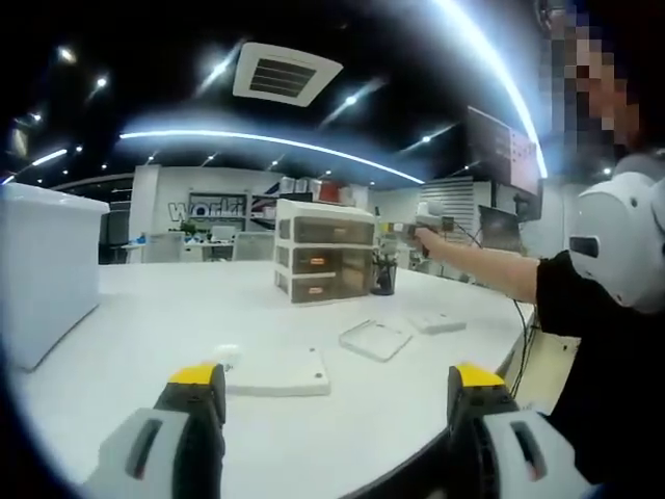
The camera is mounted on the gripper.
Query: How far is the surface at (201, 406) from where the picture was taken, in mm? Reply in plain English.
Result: Relative to the camera, the surface at (201, 406) sits at a depth of 62 millimeters.
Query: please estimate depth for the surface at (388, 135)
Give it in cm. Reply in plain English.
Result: From the lens, the surface at (388, 135) is about 319.5 centimeters away.
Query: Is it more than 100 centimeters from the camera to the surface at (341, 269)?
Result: no
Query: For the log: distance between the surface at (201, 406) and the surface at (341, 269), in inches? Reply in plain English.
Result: Measured in 3D, the distance from the surface at (201, 406) to the surface at (341, 269) is 19.5 inches.
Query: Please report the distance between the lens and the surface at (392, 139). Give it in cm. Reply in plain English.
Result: The estimated depth of the surface at (392, 139) from the camera is 332.0 centimeters.
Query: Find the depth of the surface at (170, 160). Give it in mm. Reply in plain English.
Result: The distance between the lens and the surface at (170, 160) is 3651 millimeters.
